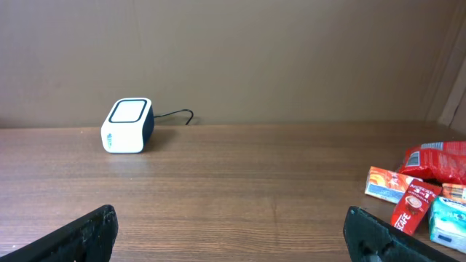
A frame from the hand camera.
If the hand keeps moving straight where it points, how far until the fingertips are level with the orange packet at pixel <387, 184>?
A: 10.5 centimeters
B: 22.3 centimeters
Answer:
B
Tell me the sideways distance I'd have to cover to line up with the orange packet at pixel <387, 184>.
A: right by 24.0 centimeters
B: left by 24.0 centimeters
Answer:
A
I need to know whether the red stick packet at pixel <421, 193> is less than 20 centimeters from the hand's fingertips.
A: Yes
B: No
Answer:
B
